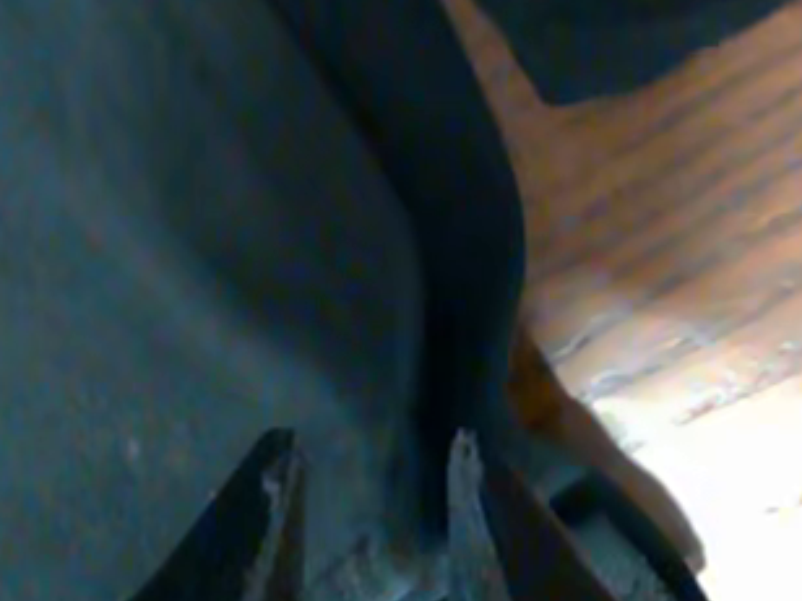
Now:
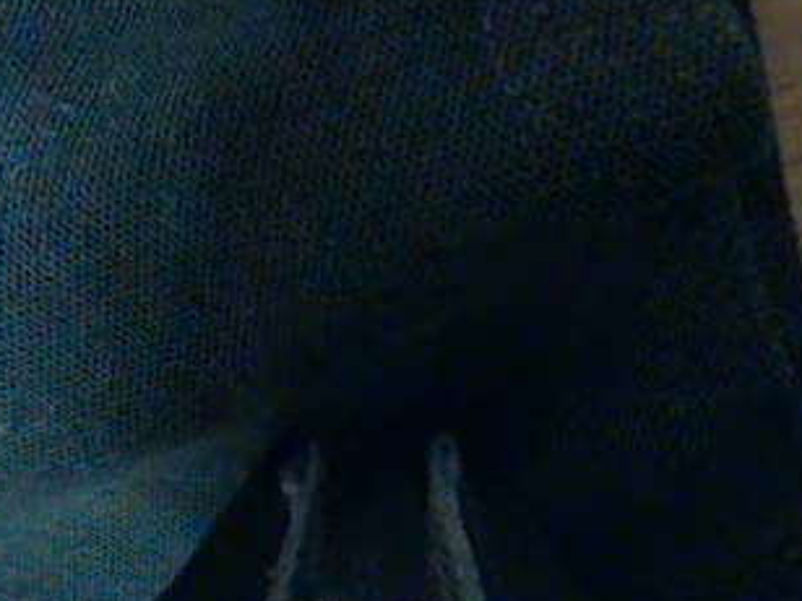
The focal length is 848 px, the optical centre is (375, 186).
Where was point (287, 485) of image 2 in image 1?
on the gripper
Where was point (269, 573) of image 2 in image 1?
on the gripper
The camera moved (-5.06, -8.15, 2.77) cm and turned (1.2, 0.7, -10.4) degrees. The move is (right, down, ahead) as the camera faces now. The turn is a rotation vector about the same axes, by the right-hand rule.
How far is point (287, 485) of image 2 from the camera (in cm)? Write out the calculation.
Same point in image 1: it moves with the camera, so can't triangulate
Estimated depth ~ 7.8 cm
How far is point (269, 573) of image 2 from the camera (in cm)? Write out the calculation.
Same point in image 1: it moves with the camera, so can't triangulate
Estimated depth ~ 6.3 cm
